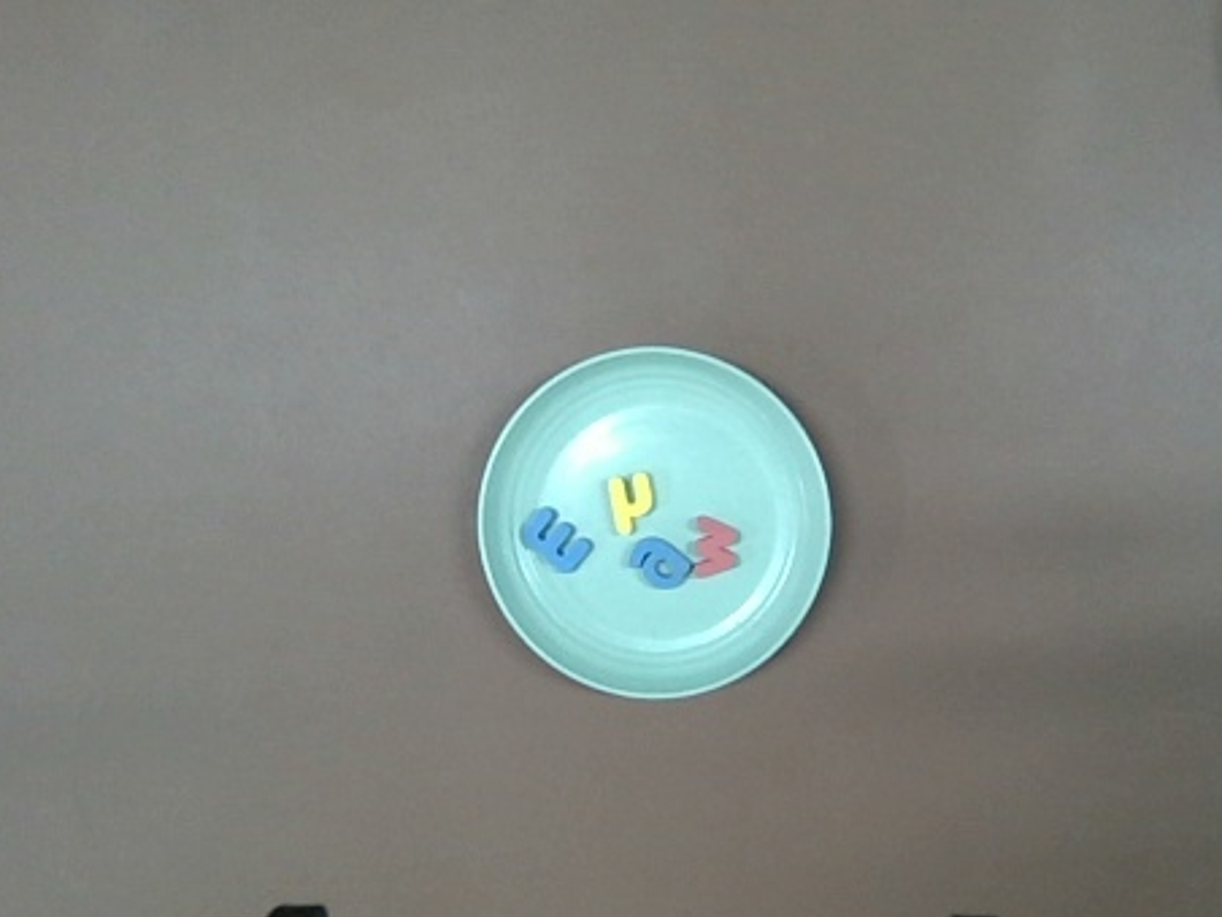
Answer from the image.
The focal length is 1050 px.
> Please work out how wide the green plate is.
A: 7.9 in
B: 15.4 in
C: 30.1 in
A
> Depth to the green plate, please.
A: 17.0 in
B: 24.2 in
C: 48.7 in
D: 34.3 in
B
